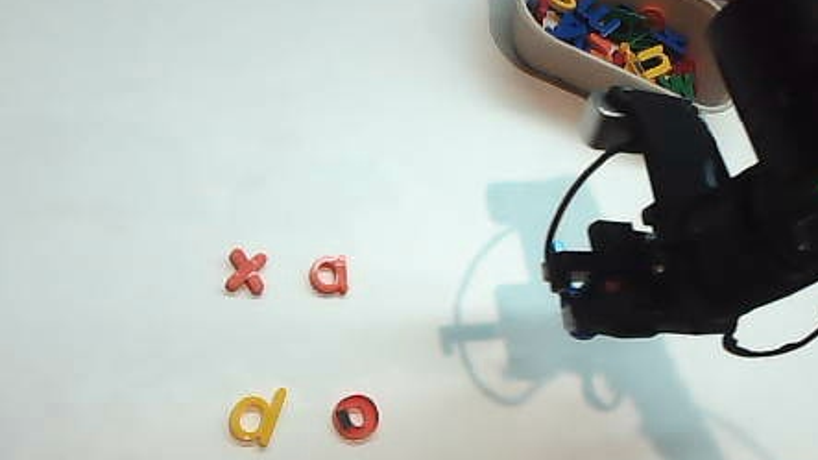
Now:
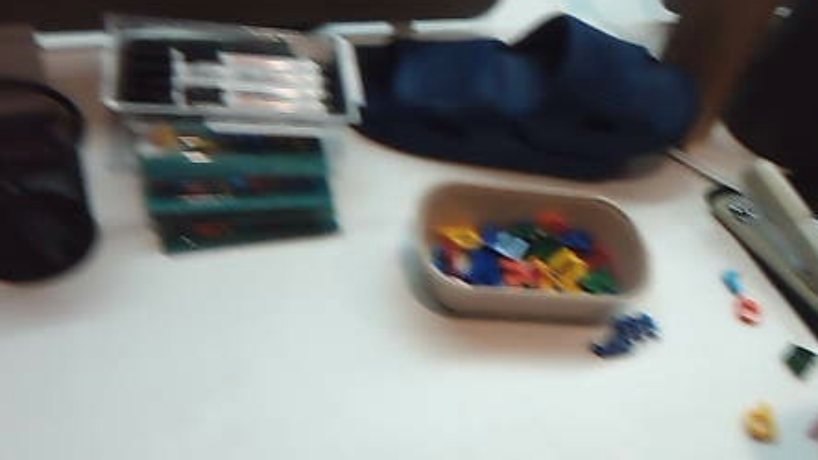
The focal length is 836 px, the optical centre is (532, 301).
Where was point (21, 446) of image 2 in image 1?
[79, 33]
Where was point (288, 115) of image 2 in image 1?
out of view
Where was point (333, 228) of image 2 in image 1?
out of view
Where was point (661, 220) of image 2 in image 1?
hidden
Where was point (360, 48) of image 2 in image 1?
out of view
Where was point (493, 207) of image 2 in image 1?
out of view
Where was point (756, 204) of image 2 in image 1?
out of view
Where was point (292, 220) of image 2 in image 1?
out of view
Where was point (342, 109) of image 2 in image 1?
out of view
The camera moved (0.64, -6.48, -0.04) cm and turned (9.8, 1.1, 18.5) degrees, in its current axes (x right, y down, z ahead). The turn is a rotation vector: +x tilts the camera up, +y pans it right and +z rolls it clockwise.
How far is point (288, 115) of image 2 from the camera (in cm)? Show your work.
In image 1: out of view, so can't triangulate
Depth ≈ 62.9 cm
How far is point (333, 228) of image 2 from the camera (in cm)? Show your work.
In image 1: out of view, so can't triangulate
Depth ≈ 66.4 cm
